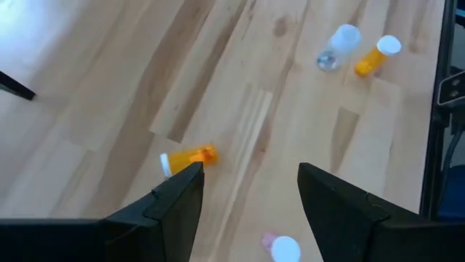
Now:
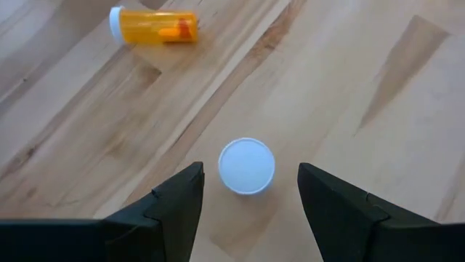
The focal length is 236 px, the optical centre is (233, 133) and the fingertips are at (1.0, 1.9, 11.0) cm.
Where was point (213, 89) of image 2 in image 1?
[236, 190]
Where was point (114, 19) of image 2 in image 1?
[164, 162]
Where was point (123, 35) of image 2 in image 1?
[171, 169]
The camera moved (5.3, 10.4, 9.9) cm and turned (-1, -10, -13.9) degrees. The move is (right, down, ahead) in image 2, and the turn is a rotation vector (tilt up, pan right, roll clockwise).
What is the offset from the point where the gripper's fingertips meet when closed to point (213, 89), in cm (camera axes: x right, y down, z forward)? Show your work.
Same point in image 1: (236, 190)
Lens distortion: small
Corrected for the turn = (236, 190) rotated by (1, 10, 13.9) degrees = (264, 190)
Disparity in y = 190 - 89 = 101 px
Pixels from centre = 190 - 133 = 57 px
Depth = (focal length * move down - pixels from centre * move ahead) / disparity = (236 * 10.4 - 57 * 9.9) / 101 = (2454.4 - 564.3) / 101 = 1890.1 / 101 = 18.7 cm
Right of the camera = (x - centre x) * depth / focal length = (213 - 233) * 18.7 / 236 = -1.6 cm
Down from the camera = (y - centre y) * depth / focal length = (89 - 133) * 18.7 / 236 = -3.5 cm
From the fingertips = (right, down, depth) - fingertips = (-1.6, -3.5, 18.7) - (1.0, 1.9, 11.0) = (-2.6, -5.4, 7.7) cm
Between the fingers? no
